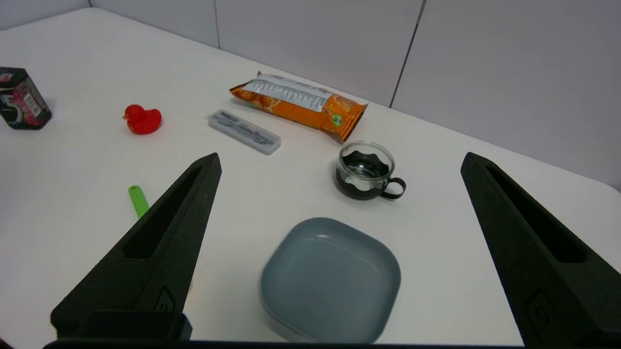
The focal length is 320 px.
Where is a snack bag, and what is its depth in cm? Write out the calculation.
Pixel: (299, 102)
Endpoints: (245, 83), (357, 124)
Size in the image = √((357 - 245)² + (124 - 83)²) = 119 px
Real size ≈ 20.5 cm
Distance = focal length × real size / size in the image = 320 × 20.5 / 119 = 55.1 cm
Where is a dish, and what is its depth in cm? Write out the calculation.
Pixel: (335, 315)
Endpoints: (271, 256), (391, 312)
Size in the image = √((391 - 271)² + (312 - 256)²) = 132 px
Real size ≈ 13.5 cm
Distance = focal length × real size / size in the image = 320 × 13.5 / 132 = 32.7 cm
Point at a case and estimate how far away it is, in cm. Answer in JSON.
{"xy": [243, 132], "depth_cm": 49.1}
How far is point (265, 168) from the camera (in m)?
0.458
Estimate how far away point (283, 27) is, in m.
0.597
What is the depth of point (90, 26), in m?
0.717
